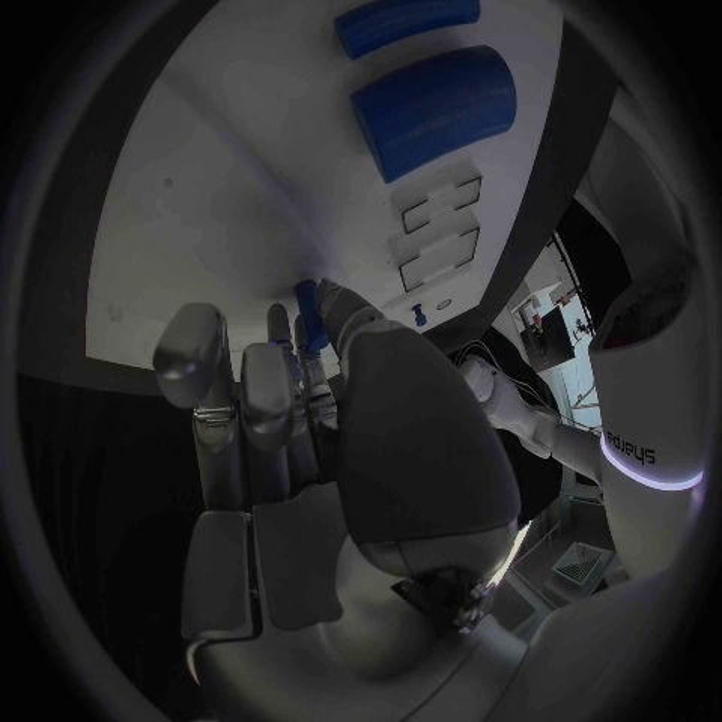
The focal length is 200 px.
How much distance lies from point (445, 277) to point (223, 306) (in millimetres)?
207

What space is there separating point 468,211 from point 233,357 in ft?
0.793

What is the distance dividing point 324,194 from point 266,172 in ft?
0.107

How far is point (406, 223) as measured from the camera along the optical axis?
0.376ft

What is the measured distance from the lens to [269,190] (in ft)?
0.240

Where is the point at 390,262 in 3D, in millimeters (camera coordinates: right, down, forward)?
(29, -67, 165)

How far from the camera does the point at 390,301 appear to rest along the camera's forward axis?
0.221 m

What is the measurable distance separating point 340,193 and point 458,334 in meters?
0.472

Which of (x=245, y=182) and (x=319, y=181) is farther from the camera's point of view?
(x=319, y=181)

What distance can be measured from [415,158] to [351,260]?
93 millimetres

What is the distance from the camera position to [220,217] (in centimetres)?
7.1

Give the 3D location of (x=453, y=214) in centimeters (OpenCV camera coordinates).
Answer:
(6.6, -7.9, 11.4)

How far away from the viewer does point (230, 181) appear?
6.2cm

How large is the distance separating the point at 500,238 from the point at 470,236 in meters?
0.083

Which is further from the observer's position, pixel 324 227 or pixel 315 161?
pixel 324 227

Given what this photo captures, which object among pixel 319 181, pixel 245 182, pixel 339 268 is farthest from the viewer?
pixel 339 268

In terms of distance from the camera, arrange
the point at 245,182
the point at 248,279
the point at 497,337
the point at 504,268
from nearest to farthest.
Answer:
the point at 245,182 → the point at 248,279 → the point at 504,268 → the point at 497,337

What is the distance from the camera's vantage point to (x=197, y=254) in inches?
3.11

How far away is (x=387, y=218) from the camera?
0.405 feet

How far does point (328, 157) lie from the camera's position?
0.257ft

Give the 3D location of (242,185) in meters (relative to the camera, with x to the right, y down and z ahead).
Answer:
(-0.047, -0.059, 0.065)

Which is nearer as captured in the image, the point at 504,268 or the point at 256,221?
the point at 256,221

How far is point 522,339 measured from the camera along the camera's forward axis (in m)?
1.435
